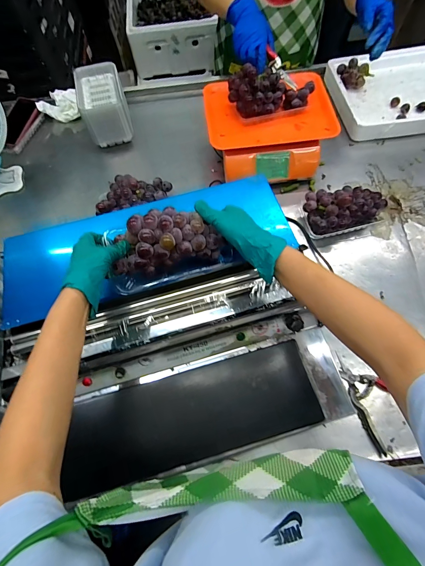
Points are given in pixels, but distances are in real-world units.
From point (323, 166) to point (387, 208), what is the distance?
0.669ft

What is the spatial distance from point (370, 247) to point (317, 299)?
1.482 ft

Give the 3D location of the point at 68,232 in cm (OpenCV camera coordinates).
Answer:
(-28.9, -10.2, 58.8)

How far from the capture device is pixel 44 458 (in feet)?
0.867

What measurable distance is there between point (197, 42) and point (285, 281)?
1620 millimetres

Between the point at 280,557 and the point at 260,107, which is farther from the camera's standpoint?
the point at 260,107

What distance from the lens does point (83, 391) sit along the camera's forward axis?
45.7cm

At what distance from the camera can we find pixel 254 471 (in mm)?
257

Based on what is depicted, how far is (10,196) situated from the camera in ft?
2.673

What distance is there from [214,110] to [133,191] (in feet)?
0.968

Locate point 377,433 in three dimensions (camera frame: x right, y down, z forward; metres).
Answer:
(0.290, 0.265, 0.516)

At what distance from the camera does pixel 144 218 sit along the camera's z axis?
1.329 ft

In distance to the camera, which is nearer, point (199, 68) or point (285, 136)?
point (285, 136)

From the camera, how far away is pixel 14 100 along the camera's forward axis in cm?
93.8

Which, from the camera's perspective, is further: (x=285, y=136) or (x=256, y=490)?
(x=285, y=136)

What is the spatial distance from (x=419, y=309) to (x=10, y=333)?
0.779 meters

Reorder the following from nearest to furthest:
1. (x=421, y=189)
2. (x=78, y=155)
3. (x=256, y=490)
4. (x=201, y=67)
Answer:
(x=256, y=490), (x=421, y=189), (x=78, y=155), (x=201, y=67)

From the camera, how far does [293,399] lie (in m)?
0.448

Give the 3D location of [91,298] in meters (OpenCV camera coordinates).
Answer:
(-0.148, 0.019, 0.362)

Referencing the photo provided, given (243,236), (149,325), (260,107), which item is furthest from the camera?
(260,107)

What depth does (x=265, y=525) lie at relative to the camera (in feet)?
0.720

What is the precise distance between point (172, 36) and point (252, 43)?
3.169 feet

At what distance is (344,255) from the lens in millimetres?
687
